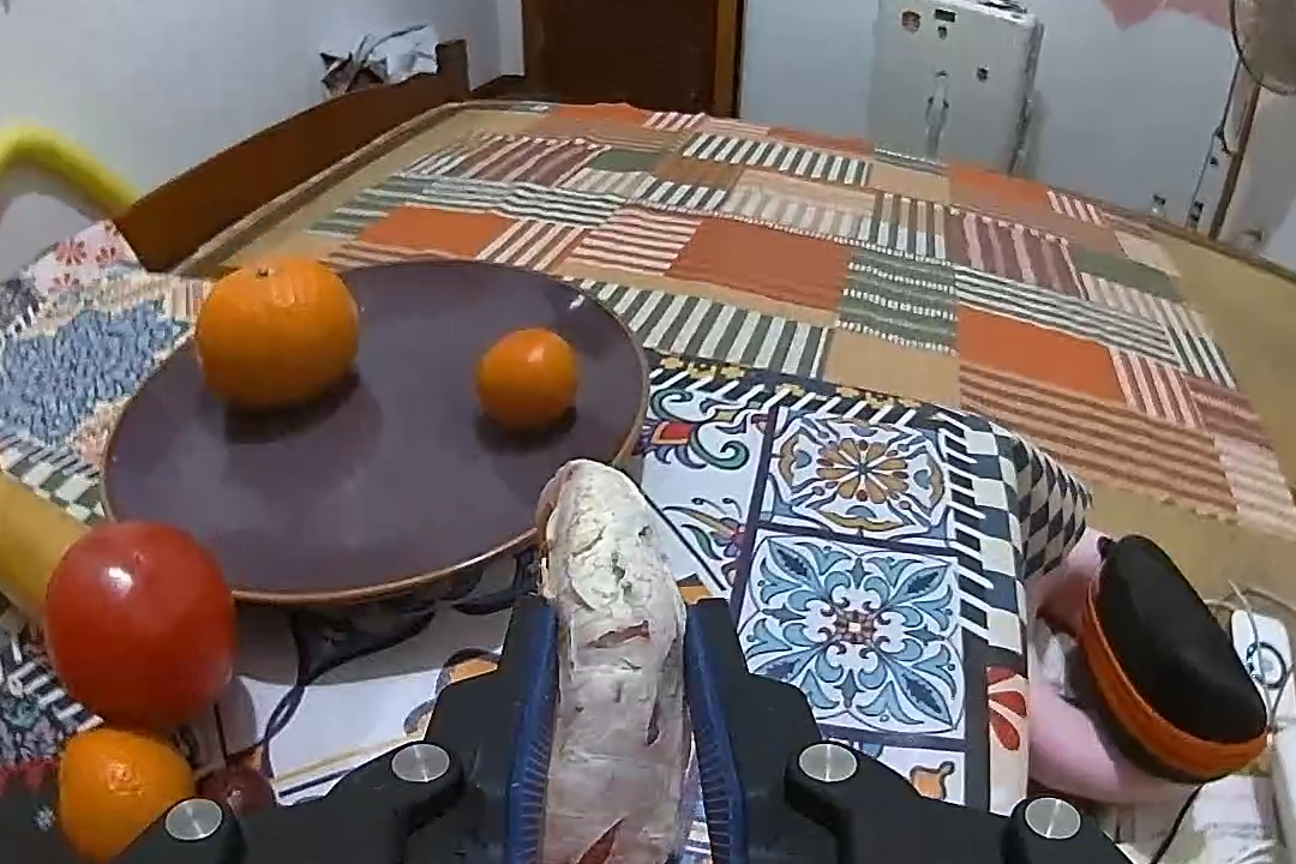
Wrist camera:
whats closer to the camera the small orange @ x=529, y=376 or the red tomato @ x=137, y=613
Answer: The red tomato.
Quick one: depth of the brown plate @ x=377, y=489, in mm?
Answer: Around 230mm.
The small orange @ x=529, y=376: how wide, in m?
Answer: Around 0.032m.
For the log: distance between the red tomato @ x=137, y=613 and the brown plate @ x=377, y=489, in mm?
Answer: Around 106mm.
